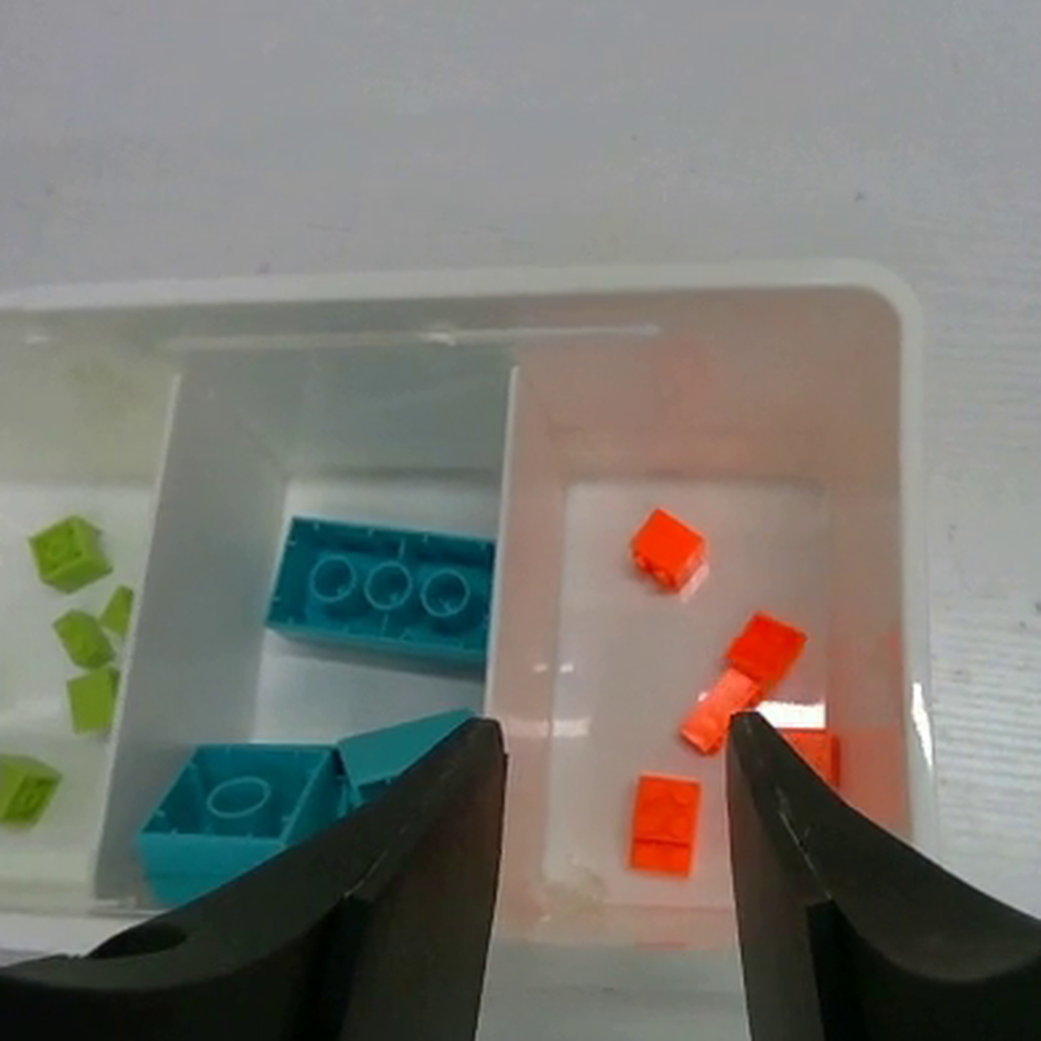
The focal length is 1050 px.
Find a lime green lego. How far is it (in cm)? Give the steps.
Pixel: (70, 556)
Opposite edges: (55, 523), (86, 585)
Span in the image = sqrt((86 - 55)**2 + (585 - 523)**2) = 69 px
True span ~ 2.0 cm
Depth = focal length * true span / span in the image = 1050 * 2.0 / 69 = 30.4 cm
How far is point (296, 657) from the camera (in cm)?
29.8
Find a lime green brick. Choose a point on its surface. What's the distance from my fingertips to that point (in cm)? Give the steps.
Where the fingertips would meet: at (613, 738), depth ~ 14.9 cm
Lime green brick: at (22, 792), depth ~ 29.0 cm
Ahead = object depth - fingertip depth = 29.0 - 14.9 = 14.1 cm
Right of the fingertips ~ -17.0 cm
Down from the fingertips ~ 3.4 cm
Distance = sqrt(ahead**2 + right**2 + down**2) = sqrt(14.1**2 + (-17.0)**2 + 3.4**2) = 22.3 cm
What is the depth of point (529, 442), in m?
0.253
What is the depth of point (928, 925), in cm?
7.5
